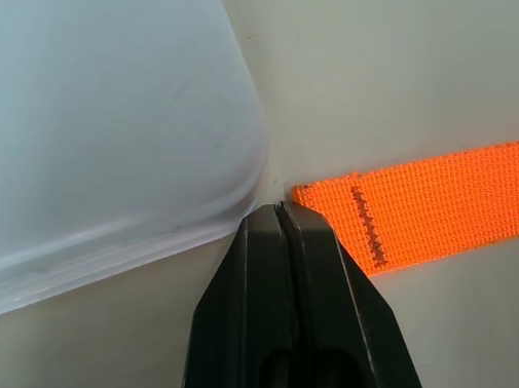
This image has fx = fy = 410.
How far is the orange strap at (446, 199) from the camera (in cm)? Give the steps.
Physical span ~ 2.6 cm
Endpoints: (438, 156), (457, 253)
Apparent span = sqrt((457 - 438)**2 + (253 - 156)**2) = 99 px
Depth = focal length * physical span / apparent span = 410 * 2.6 / 99 = 10.8 cm
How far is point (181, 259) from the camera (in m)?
0.089
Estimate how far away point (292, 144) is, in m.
0.103
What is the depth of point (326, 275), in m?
0.065
